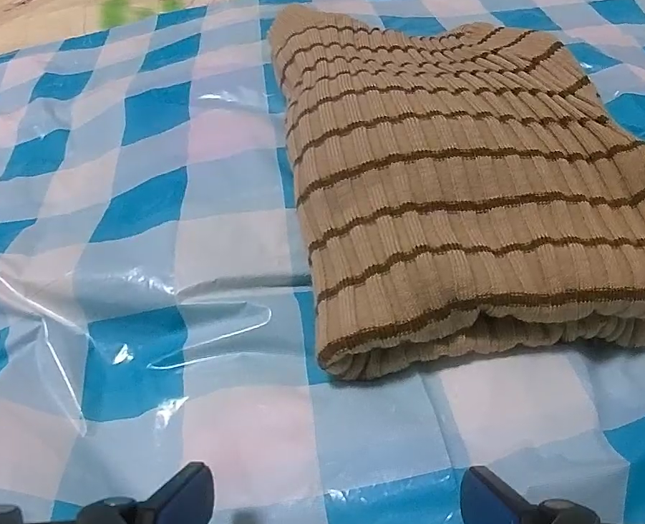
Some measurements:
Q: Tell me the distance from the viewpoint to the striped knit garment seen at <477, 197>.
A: 0.219 m
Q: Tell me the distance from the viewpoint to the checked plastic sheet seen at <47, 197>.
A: 0.331 m
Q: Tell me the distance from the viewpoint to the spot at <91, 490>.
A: 0.182 m
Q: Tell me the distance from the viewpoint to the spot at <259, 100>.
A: 0.349 m
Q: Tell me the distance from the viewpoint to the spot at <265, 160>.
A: 0.303 m
